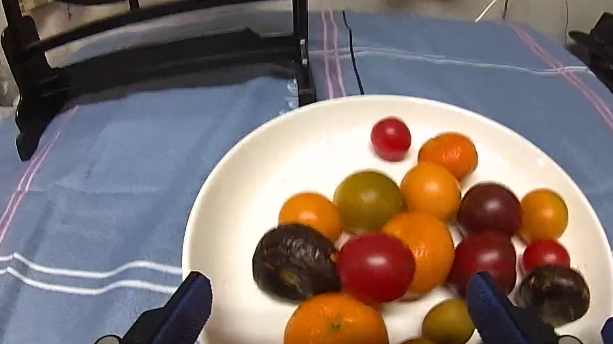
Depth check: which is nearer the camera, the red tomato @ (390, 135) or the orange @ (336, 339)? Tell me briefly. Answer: That would be the orange.
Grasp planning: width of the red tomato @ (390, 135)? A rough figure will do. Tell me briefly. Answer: I'd say 0.03 m.
